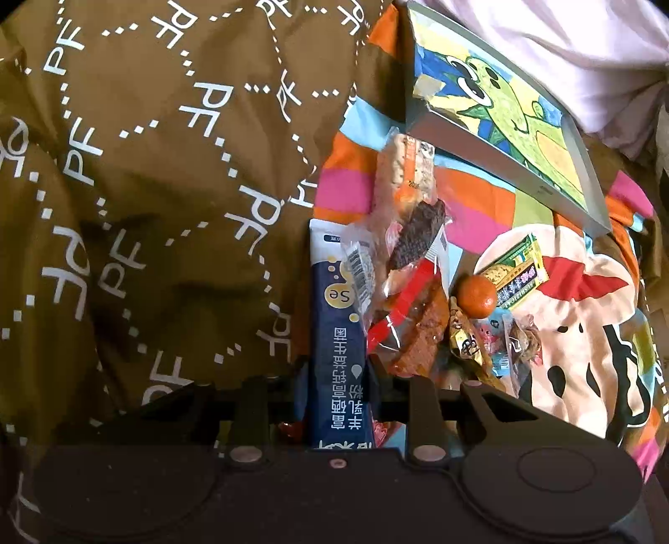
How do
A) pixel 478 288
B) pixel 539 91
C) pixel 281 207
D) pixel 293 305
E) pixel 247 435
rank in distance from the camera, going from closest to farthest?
1. pixel 247 435
2. pixel 281 207
3. pixel 293 305
4. pixel 478 288
5. pixel 539 91

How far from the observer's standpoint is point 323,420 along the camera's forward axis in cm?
12.7

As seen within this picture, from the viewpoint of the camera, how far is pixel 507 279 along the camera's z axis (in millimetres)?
276

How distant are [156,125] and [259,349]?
0.14 m

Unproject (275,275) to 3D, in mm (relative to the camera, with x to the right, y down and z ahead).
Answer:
(-35, -8, 172)

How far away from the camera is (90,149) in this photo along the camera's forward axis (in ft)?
0.36

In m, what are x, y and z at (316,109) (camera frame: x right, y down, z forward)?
(-0.015, -0.128, 0.198)

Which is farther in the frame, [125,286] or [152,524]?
[125,286]

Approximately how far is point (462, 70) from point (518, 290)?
11.17 inches

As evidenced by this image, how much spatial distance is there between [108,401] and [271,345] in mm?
95

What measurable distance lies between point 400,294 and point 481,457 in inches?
5.40

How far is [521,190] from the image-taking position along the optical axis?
0.28 metres

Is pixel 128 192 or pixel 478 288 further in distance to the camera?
pixel 478 288

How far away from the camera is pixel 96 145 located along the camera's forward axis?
111 millimetres

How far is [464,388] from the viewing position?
0.09 m

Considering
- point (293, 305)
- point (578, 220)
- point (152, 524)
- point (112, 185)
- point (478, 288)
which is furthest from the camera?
point (578, 220)

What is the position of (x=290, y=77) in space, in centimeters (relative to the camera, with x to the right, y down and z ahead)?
(-3.3, -14.5, 17.8)

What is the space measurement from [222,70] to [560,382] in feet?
1.38

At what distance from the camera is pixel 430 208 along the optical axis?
0.638ft

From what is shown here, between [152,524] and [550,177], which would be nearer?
[152,524]

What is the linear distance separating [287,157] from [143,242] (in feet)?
0.33

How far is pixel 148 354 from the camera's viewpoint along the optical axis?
120mm

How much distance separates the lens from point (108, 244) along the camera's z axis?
0.12 metres
